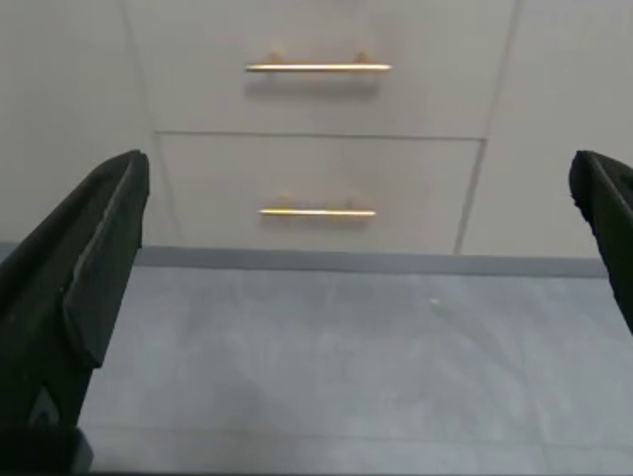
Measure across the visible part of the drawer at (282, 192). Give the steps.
True size: about 40.5 cm
Edges: (174, 190), (464, 197)
Size in the image = sqrt((464 - 174)^2 + (197 - 190)^2) = 290 px
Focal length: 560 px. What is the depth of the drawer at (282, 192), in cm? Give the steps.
Distance from the camera = focal length * true size / size in the image = 560 * 40.5 / 290 = 78.2 cm
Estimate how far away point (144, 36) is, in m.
0.618
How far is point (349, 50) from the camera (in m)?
0.625
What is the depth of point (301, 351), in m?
0.764
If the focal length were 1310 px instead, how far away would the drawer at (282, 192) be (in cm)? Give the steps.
Distance from the camera = focal length * true size / size in the image = 1310 * 40.5 / 290 = 182.9 cm
